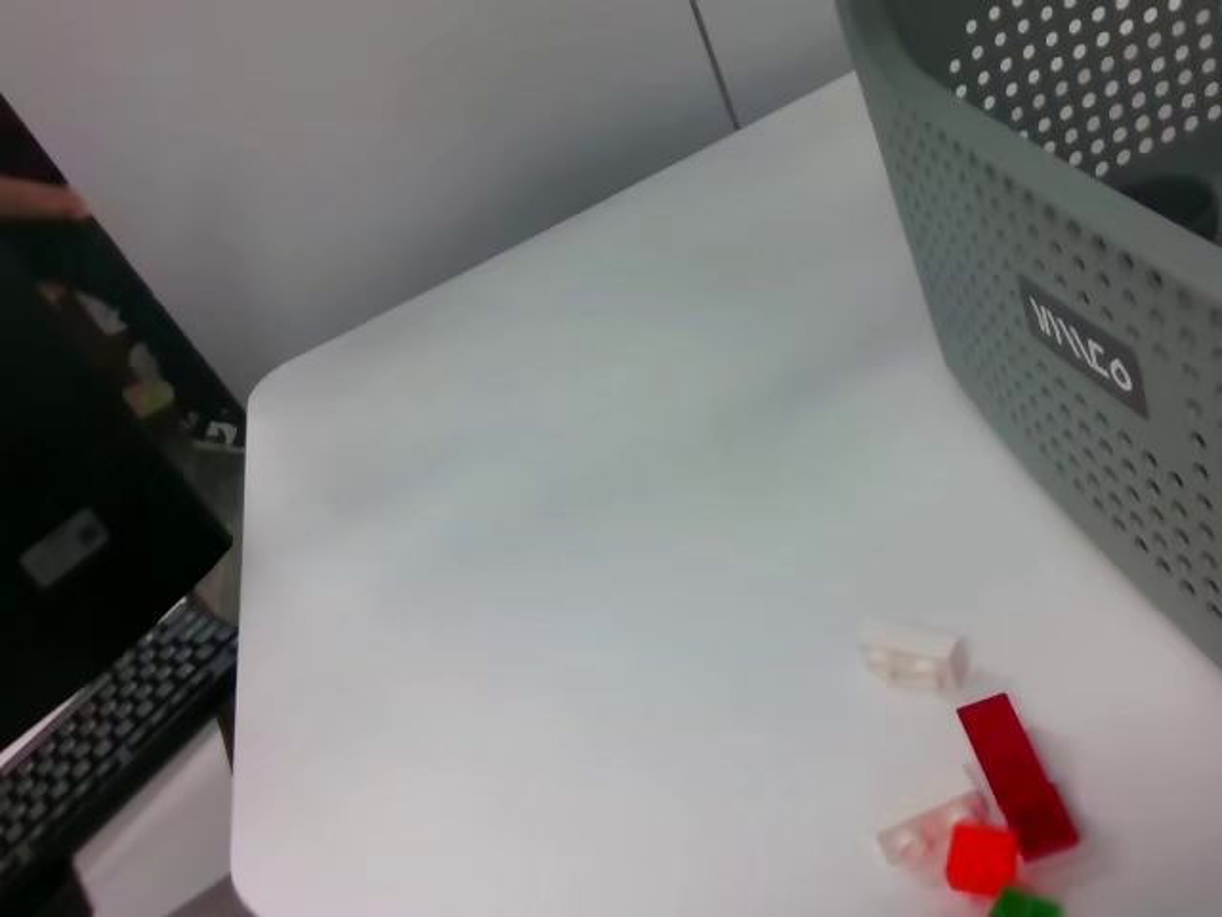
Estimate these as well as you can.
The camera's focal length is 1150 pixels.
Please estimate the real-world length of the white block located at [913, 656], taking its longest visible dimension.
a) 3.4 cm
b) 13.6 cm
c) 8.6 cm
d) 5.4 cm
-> a
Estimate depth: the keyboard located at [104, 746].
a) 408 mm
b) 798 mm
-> b
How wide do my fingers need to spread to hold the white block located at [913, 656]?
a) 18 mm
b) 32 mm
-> a
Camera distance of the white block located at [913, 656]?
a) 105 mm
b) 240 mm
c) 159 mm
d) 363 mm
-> d
